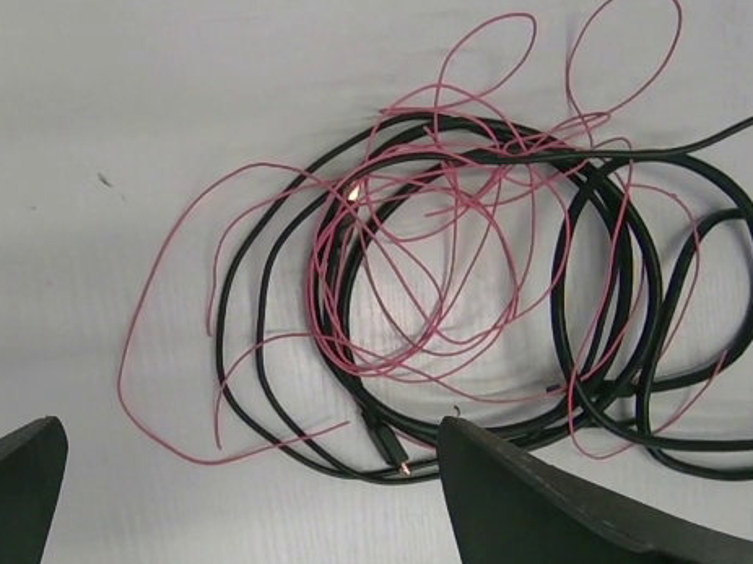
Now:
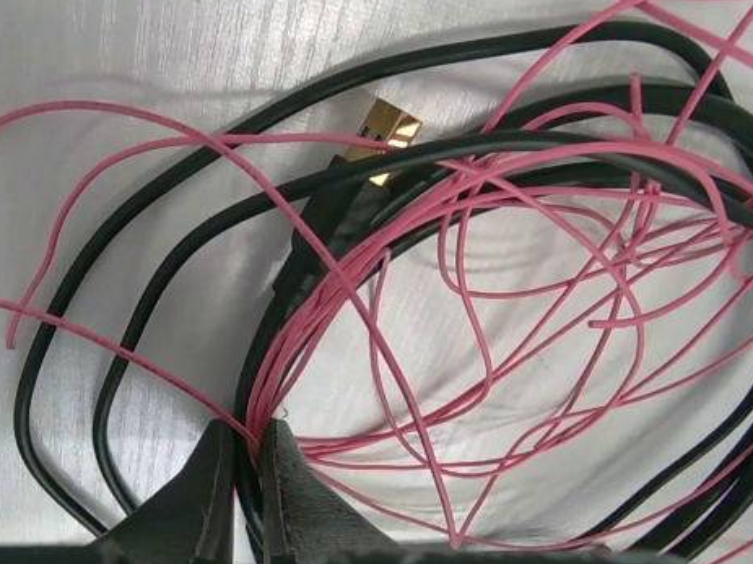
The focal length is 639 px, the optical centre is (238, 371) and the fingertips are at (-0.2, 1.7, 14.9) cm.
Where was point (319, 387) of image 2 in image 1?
[360, 318]
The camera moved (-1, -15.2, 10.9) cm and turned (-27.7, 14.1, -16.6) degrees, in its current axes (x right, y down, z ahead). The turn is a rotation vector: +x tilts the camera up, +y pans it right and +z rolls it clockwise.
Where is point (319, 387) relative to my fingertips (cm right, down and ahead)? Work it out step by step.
Match in image 1: (360, 318)
Lens distortion: small
Corrected for the turn = (360, 318) rotated by (27.7, -14.1, 16.6) degrees = (268, -5)
Parallax in y = -5 − 387 = -392 px
Pixels from centre = -5 − 371 = -376 px
Depth = (focal length × move down − pixels from centre × move ahead) / parallax = (639 × (-15.2) − (-376) × 10.9) / (-392) = (-9712.8 − (-4098.4)) / (-392) = -5614.4 / (-392) = 14.3 cm
Right of the camera = (x − centre x) × depth / focal length = (319 − 238) × 14.3 / 639 = 1.8 cm
Down from the camera = (y − centre y) × depth / focal length = (387 − 371) × 14.3 / 639 = 0.4 cm
From the fingertips = (right, down, depth) − fingertips = (1.8, 0.4, 14.3) − (-0.2, 1.7, 14.9) = (2.0, -1.3, -0.6) cm
Would closing now pinch that exact spot? maybe
